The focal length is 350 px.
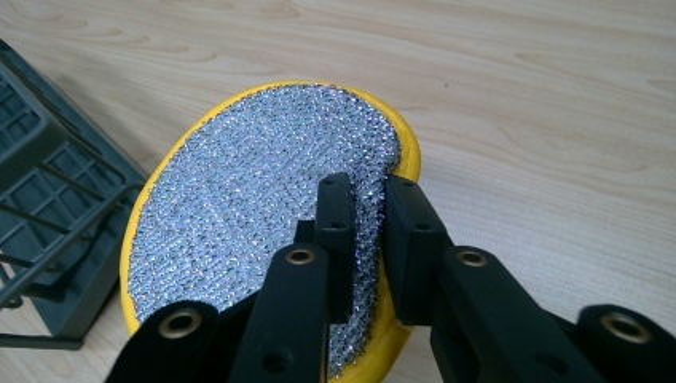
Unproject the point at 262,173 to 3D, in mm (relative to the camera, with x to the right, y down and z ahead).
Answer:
(-26, -7, 121)

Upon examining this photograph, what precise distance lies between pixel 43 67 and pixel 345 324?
0.39m

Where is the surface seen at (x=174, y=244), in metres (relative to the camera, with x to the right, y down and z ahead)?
(-0.053, 0.017, 0.113)

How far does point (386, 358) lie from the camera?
81mm

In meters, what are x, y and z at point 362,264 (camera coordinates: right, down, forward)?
(0.007, 0.019, 0.091)

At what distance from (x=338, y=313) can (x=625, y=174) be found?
7.42 inches

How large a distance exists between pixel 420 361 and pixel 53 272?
19.6 cm

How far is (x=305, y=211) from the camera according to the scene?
4.09 inches

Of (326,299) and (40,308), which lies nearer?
(326,299)

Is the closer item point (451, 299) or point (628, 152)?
point (451, 299)

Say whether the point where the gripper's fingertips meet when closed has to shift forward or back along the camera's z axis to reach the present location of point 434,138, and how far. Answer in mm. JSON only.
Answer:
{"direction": "forward", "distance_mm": 100}

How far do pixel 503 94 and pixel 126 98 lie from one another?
0.28m

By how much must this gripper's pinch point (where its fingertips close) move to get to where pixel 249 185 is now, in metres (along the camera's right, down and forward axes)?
(-0.039, -0.011, 0.007)

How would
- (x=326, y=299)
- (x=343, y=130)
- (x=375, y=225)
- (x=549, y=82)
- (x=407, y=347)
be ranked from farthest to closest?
(x=549, y=82)
(x=407, y=347)
(x=343, y=130)
(x=375, y=225)
(x=326, y=299)

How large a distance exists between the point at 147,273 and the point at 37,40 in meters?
0.37

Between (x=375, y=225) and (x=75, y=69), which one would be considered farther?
(x=75, y=69)

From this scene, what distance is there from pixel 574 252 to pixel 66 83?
0.40 metres

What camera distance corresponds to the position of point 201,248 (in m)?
0.11

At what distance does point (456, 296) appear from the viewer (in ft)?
0.21

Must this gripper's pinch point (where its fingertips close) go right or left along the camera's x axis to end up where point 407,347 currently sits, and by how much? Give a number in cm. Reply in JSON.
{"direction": "right", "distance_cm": 2.5}

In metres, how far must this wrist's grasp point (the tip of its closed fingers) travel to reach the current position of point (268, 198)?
0.03

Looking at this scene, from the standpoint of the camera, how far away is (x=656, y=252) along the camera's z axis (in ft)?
0.54

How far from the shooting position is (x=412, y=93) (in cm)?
23.0

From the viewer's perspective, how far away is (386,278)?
0.295ft

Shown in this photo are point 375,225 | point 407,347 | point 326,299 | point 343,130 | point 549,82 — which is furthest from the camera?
point 549,82

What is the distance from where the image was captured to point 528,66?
0.734 feet

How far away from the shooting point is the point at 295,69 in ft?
0.85
